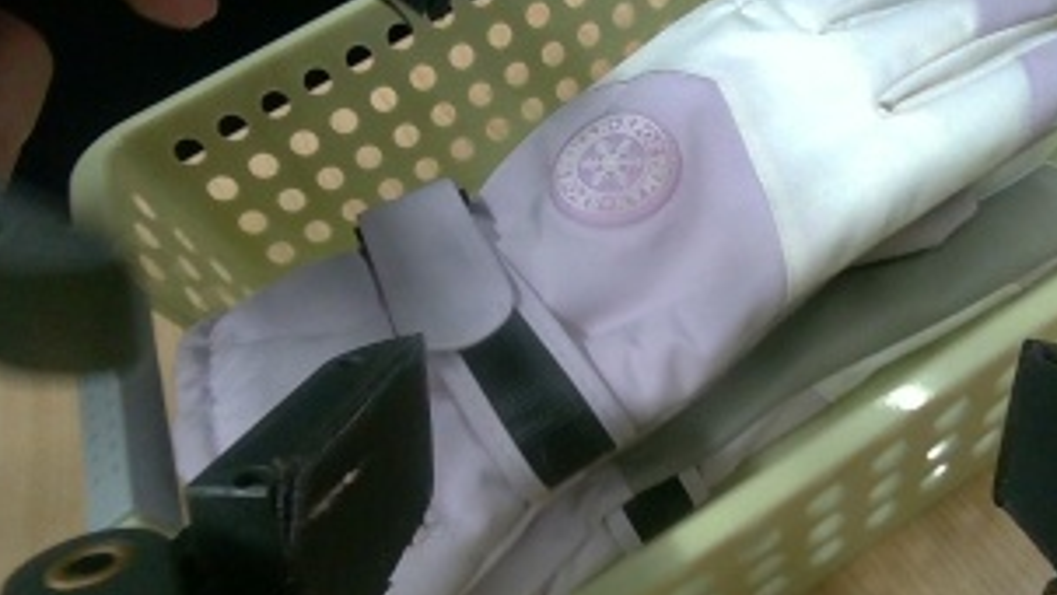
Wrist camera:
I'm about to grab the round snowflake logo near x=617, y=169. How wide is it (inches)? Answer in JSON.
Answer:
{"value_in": 1.1}
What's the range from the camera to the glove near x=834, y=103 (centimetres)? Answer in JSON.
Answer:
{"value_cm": 17.3}
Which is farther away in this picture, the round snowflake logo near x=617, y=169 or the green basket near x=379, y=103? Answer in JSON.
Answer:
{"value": "green basket"}
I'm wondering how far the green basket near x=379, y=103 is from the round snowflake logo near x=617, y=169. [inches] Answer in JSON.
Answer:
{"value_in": 4.8}
